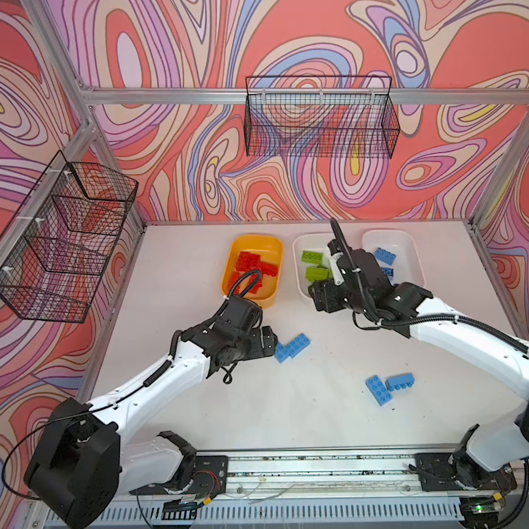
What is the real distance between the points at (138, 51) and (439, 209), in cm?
105.7
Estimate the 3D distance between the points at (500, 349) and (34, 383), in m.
0.901
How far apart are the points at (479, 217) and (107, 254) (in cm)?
118.5
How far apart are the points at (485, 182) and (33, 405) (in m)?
1.394
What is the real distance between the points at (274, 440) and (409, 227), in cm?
83.1
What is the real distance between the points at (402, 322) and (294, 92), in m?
0.654
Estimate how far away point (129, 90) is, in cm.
92.6
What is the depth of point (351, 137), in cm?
105.8
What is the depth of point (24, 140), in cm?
74.8
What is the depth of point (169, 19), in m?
0.821
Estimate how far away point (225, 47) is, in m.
0.871
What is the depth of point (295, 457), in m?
0.781
